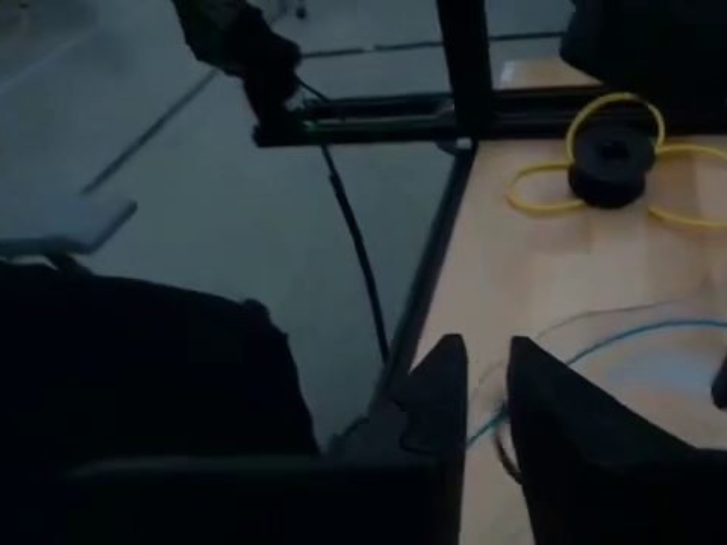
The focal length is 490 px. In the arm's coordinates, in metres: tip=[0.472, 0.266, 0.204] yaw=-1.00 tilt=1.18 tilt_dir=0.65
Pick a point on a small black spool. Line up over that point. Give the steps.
Small black spool: at (614, 149)
Where the gripper would land: below the picture
Offset right in the picture ≈ 0.117 m
Offset up in the picture ≈ 0.311 m
Picture right, in the arm's axes = (cos(yaw), sin(yaw)) = (cos(-1.00), sin(-1.00)) = (0.540, -0.841)
Picture up, in the arm's axes = (-sin(yaw), cos(yaw)) = (0.841, 0.540)
Move = offset right × picture right + offset up × picture up = 0.117 × (0.540, -0.841) + 0.311 × (0.841, 0.540) = (0.325, 0.070) m
Goal = tip + move = (0.472, 0.266) + (0.325, 0.070) = (0.797, 0.336) m
Length of the move = √(0.325² + 0.070²) = 0.332 m
Lined up already (within 0.02 m)? 0.332 ≥ 0.02, so no
